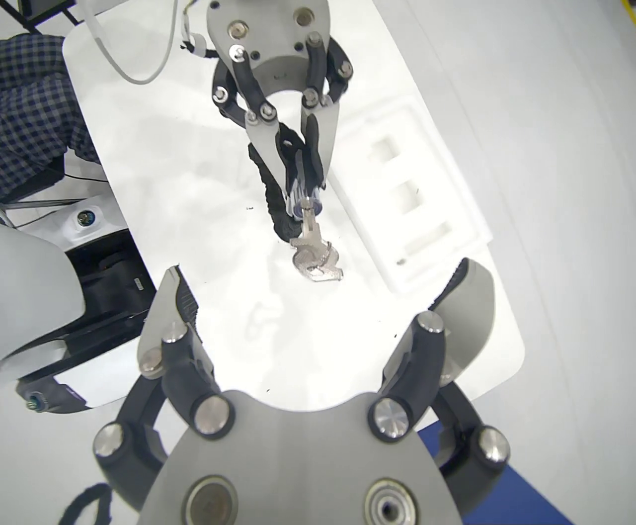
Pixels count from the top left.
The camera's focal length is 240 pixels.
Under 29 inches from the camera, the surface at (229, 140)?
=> yes
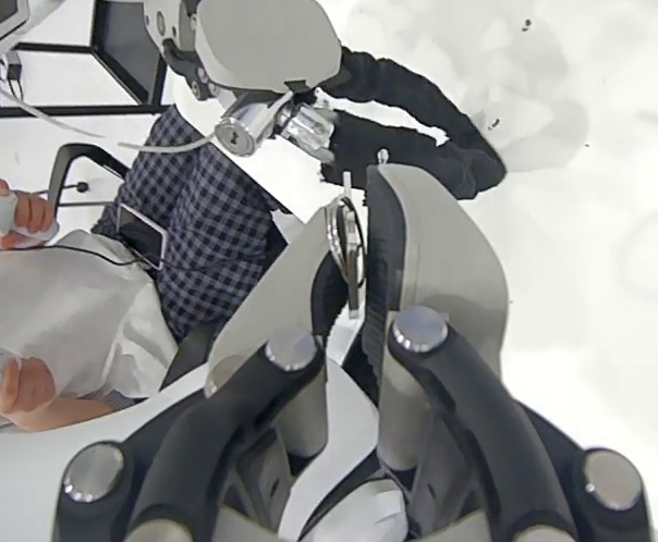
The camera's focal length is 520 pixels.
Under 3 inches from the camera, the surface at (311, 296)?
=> no
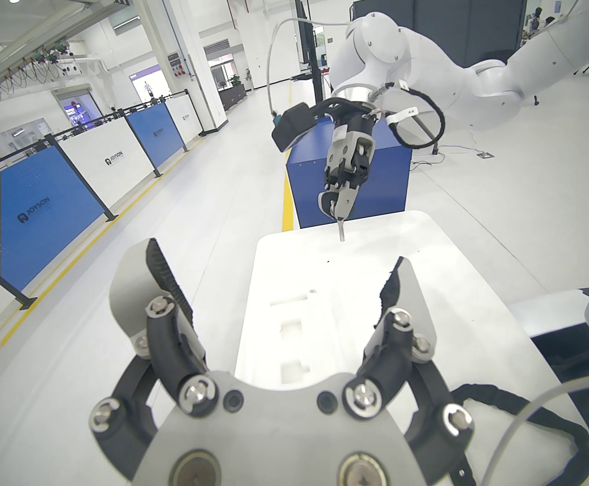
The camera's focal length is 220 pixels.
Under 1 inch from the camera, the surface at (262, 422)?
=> no
